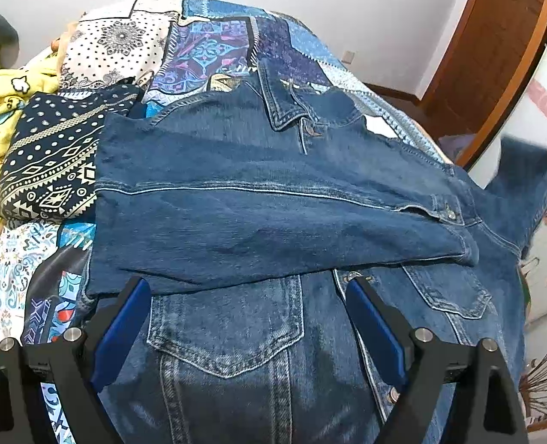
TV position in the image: No TV in this image
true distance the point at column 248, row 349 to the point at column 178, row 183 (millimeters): 163
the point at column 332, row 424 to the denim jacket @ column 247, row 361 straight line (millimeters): 69
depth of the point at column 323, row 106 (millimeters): 361
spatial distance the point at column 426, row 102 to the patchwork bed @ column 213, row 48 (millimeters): 2138
